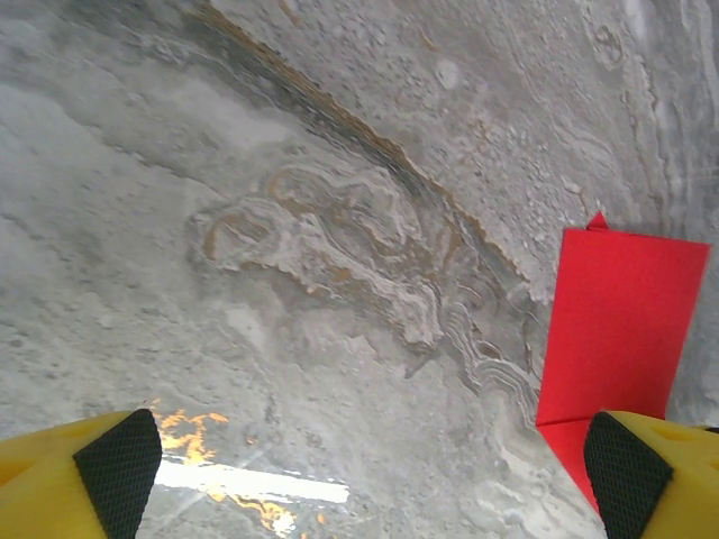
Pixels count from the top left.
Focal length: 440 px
Work out how far left or right the slim red paper plane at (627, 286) is from the claw.
(A) left 13.6 centimeters (B) right 13.6 centimeters
B
What's the distance from my viewpoint to the slim red paper plane?
(A) 23.2 centimeters (B) 12.5 centimeters
A
